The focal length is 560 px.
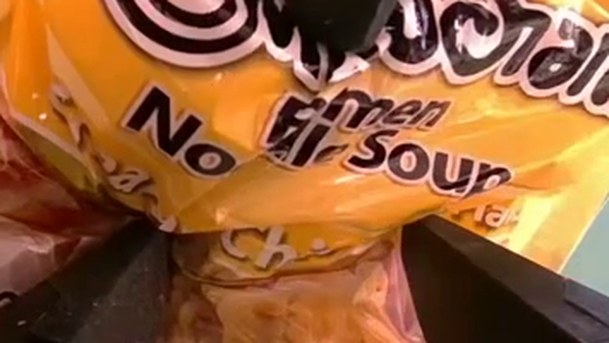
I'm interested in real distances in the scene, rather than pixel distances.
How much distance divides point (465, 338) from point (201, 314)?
47 mm

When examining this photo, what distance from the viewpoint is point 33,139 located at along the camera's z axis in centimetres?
8.8

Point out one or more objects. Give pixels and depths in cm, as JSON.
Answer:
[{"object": "yellow packet", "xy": [355, 62], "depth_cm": 7.9}]

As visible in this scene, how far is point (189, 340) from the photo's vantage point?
4.13 inches

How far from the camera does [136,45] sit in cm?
7.3

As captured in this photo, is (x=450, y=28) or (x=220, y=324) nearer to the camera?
(x=450, y=28)

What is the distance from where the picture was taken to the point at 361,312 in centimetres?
10.7

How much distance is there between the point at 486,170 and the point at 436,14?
0.03 metres

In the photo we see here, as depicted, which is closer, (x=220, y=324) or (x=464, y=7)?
(x=464, y=7)

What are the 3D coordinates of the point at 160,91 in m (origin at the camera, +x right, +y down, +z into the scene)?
(-0.020, -0.011, 0.077)

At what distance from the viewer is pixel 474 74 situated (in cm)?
8.7

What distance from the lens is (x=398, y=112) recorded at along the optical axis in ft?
0.29

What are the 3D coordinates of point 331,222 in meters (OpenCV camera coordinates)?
(0.004, 0.008, 0.096)

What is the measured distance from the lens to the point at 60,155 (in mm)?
89

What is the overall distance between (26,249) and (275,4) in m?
0.06

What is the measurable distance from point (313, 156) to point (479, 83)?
1.10 inches

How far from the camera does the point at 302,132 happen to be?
84 millimetres

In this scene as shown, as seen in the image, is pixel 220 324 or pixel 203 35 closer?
pixel 203 35
